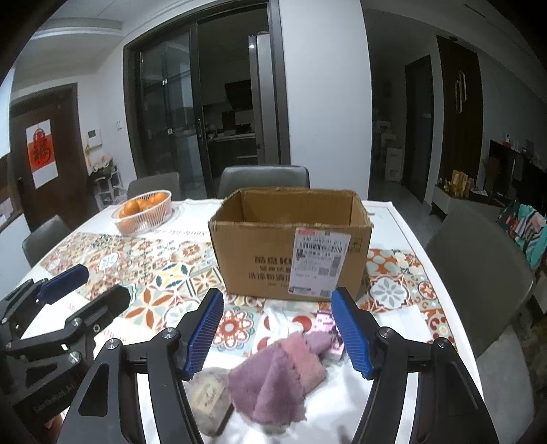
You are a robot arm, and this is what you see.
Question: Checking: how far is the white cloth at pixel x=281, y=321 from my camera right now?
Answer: 30cm

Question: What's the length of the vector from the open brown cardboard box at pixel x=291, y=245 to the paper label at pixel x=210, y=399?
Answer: 23cm

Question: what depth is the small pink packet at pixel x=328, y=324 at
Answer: 28cm

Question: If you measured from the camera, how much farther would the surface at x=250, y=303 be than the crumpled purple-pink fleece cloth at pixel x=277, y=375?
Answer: 15cm

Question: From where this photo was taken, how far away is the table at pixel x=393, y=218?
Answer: 59cm

